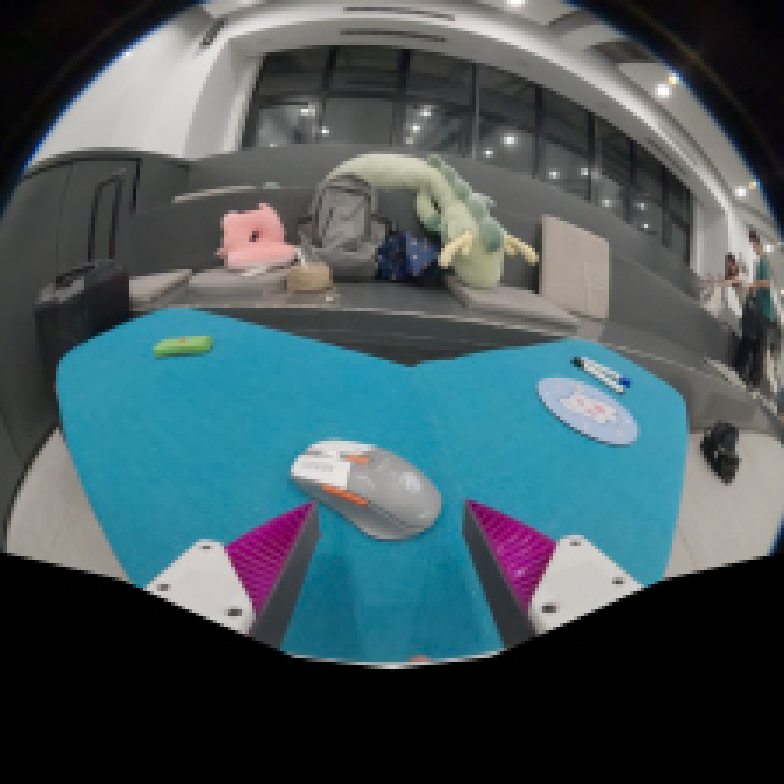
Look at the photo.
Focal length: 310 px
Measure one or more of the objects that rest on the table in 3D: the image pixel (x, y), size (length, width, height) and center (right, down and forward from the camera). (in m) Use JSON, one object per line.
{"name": "gray computer mouse", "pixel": [372, 488], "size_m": [0.117, 0.056, 0.034], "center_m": [-0.021, 0.075, 0.233]}

